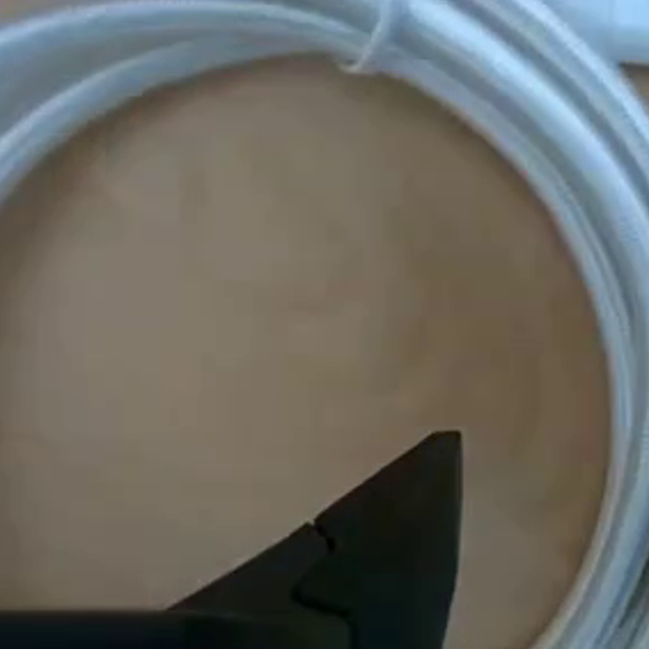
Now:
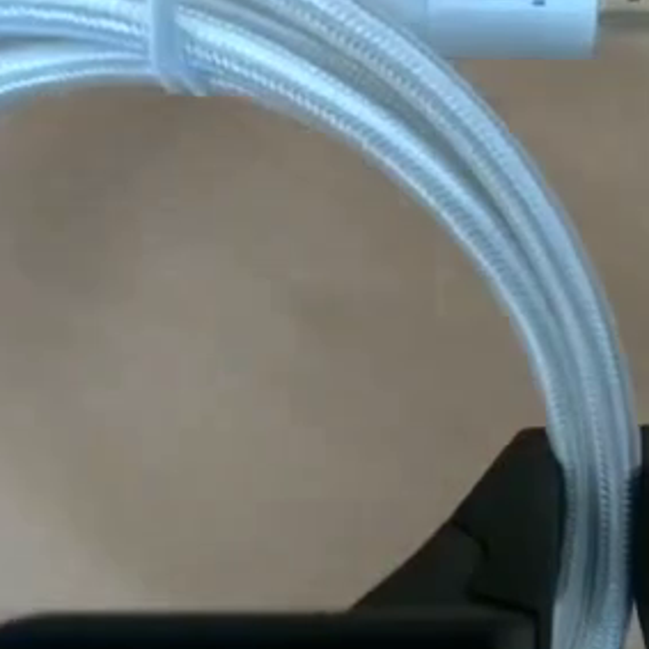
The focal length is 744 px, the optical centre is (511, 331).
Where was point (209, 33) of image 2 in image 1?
moved
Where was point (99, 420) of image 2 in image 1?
out of view
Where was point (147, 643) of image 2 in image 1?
on the gripper
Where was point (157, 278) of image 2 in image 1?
out of view
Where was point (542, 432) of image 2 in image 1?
on the gripper
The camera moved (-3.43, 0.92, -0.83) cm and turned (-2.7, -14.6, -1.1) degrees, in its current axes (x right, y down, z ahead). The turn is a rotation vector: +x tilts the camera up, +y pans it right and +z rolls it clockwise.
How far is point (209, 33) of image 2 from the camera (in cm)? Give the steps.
Match in image 1: it moved, so can't triangulate
Estimated depth ~ 8.3 cm
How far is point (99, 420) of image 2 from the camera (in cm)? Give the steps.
Match in image 1: out of view, so can't triangulate
Estimated depth ~ 14.0 cm
